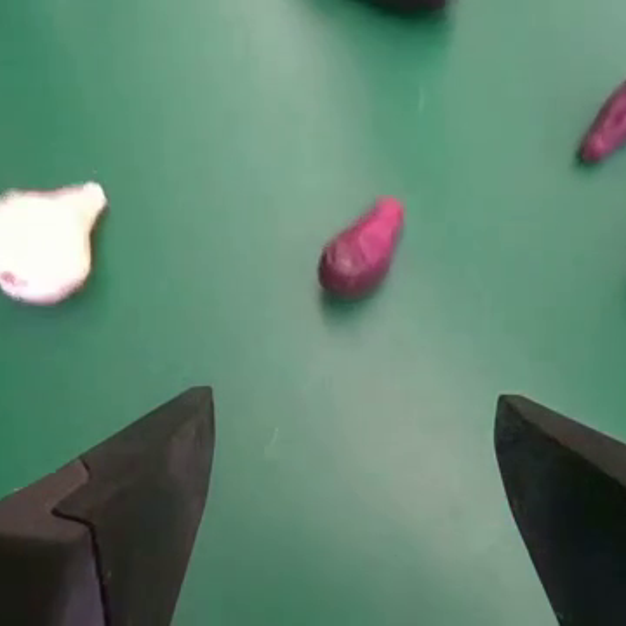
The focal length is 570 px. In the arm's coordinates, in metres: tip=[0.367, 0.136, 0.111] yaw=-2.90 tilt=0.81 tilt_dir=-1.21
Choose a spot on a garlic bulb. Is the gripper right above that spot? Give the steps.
Garlic bulb: pixel (30, 232)
Going straight down, the gripper lands at: (374, 493)
Offset right in the image ~ -0.131 m
Offset up in the image ~ 0.095 m
Image right, in the arm's axes = (cos(yaw), sin(yaw)) = (cos(-2.90), sin(-2.90)) = (-0.971, -0.239)
Image up, in the arm's axes = (-sin(yaw), cos(yaw)) = (0.239, -0.971)
Move = offset right * image right + offset up * image up = -0.131 * (-0.971, -0.239) + 0.095 * (0.239, -0.971) = (0.150, -0.061) m
New position = tip + move = (0.367, 0.136) + (0.150, -0.061) = (0.517, 0.075) m
Distance to move = sqrt(0.150**2 + (-0.061)**2) = 0.162 m
Lined up (within 0.02 m)? 0.162 >= 0.02, so no
